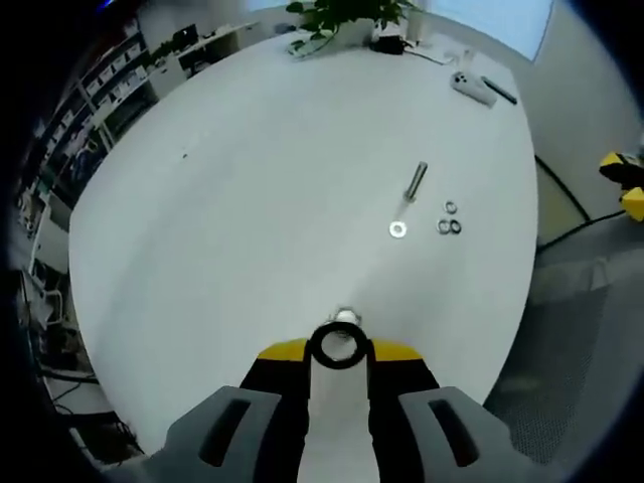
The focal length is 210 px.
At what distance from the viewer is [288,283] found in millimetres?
216

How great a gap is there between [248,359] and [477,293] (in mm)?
266

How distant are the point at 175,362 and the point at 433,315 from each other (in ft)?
1.022

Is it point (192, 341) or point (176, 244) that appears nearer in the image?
point (192, 341)

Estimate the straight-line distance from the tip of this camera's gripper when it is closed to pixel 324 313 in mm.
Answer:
83

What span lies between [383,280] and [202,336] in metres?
0.215

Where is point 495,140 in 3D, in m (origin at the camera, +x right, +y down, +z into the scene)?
(0.331, -0.219, 0.312)

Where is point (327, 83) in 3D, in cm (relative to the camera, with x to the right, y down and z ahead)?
(-2.1, -36.3, 37.6)

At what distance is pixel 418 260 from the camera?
0.223 meters

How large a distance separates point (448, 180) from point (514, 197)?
13.9 cm

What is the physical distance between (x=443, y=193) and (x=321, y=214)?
6.47 inches

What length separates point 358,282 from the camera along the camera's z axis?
0.216 metres

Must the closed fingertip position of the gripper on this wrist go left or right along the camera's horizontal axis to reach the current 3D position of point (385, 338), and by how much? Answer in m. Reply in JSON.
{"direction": "right", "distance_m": 0.051}

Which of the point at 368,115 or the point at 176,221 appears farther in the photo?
the point at 368,115

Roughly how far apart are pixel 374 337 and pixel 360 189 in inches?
6.78

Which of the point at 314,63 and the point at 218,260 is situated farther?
the point at 314,63

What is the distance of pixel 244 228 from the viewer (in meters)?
0.241

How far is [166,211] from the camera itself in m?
0.257

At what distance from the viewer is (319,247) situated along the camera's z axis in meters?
0.231

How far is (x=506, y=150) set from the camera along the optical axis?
303 mm

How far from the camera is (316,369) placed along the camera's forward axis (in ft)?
0.602

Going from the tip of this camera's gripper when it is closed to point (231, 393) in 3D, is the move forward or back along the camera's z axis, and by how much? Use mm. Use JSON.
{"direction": "back", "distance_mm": 72}

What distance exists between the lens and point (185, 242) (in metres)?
0.236

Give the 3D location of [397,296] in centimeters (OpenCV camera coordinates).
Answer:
(6.3, 5.2, 20.9)

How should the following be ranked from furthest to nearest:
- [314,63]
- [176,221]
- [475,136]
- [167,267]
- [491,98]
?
[314,63] > [491,98] > [475,136] > [176,221] > [167,267]

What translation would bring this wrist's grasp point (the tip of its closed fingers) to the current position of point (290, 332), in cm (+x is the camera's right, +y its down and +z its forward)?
(-4.4, 3.7, 7.3)

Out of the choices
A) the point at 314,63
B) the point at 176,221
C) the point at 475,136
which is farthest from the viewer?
the point at 314,63
